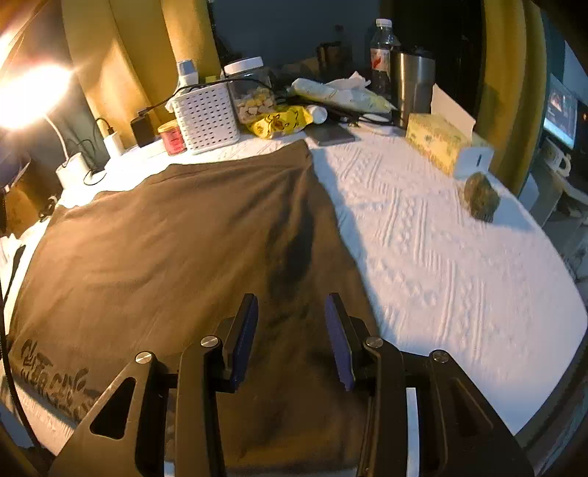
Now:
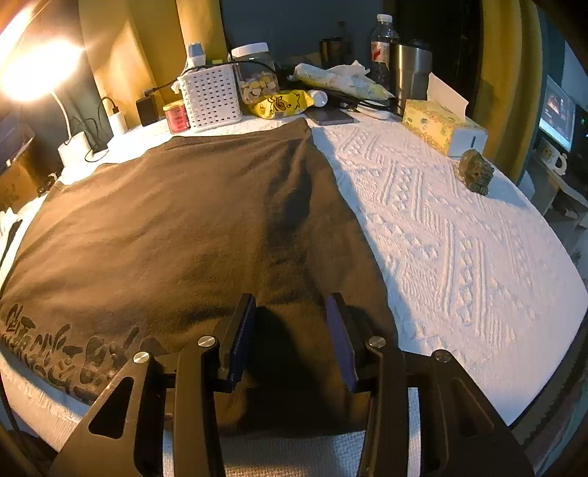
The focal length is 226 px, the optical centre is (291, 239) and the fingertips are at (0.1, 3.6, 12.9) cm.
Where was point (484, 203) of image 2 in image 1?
[488, 232]
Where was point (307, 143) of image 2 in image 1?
[308, 175]
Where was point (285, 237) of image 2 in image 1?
[287, 291]
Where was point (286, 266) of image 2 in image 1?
[287, 323]
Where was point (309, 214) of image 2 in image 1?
[311, 261]
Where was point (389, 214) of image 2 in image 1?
[391, 259]
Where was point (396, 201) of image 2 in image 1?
[399, 242]
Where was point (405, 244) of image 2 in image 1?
[405, 294]
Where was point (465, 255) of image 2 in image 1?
[465, 299]
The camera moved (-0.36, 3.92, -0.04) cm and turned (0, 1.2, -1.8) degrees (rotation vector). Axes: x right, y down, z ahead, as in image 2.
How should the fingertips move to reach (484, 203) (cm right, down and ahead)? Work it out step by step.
Same point in image 1: (488, 232)
Lens distortion: too large to triangulate
Estimated depth: about 17.8 cm
Right of the camera: about 21.1 cm
Down from the camera: about -3.9 cm
From the fingertips = (right, down, depth) - fingertips = (21.1, -3.9, 17.8) - (0.1, 3.6, 12.9) = (21.0, -7.5, 4.9) cm
Between the fingers? no
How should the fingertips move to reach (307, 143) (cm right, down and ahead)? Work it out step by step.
Same point in image 1: (308, 175)
Lens distortion: too large to triangulate
Estimated depth: about 23.9 cm
Right of the camera: about 1.8 cm
Down from the camera: about -10.8 cm
From the fingertips = (right, down, depth) - fingertips = (1.8, -10.8, 23.9) - (0.1, 3.6, 12.9) = (1.7, -14.4, 11.0) cm
Between the fingers? no
